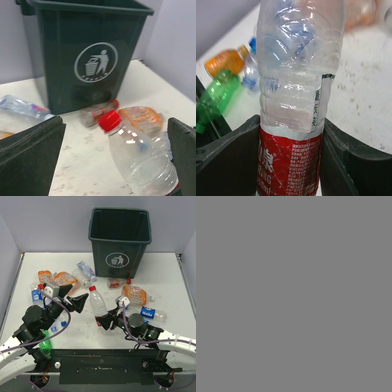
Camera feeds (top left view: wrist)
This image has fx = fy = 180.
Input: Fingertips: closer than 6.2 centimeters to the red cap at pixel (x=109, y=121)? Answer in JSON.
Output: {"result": false}
